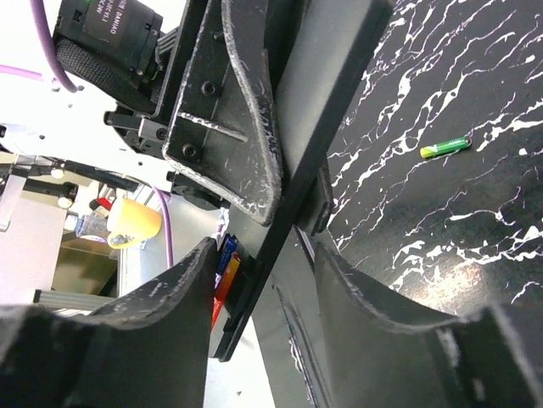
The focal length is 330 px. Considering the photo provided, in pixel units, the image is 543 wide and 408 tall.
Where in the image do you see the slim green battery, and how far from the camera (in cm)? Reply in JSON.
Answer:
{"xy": [446, 147], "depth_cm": 31.9}

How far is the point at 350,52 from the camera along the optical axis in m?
0.097

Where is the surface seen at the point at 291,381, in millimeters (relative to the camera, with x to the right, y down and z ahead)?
(19, 198, 378)

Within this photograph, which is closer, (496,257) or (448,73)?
(496,257)

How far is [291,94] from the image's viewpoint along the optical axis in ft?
0.383

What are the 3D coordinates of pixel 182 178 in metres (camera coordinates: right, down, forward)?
(-0.113, -0.035, 0.409)

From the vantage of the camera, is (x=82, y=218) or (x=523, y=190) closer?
(x=523, y=190)

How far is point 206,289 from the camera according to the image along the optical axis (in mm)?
103

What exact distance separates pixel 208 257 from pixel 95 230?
742mm

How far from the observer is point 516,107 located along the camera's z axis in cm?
29.2

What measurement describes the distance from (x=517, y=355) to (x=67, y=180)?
1.521 metres

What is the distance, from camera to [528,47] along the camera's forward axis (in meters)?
0.301

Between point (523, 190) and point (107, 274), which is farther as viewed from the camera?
point (107, 274)

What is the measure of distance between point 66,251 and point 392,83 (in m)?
3.123

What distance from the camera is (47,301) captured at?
6.501 feet

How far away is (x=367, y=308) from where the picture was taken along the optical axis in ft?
0.247

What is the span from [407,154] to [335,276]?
0.296 m

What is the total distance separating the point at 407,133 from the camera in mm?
367
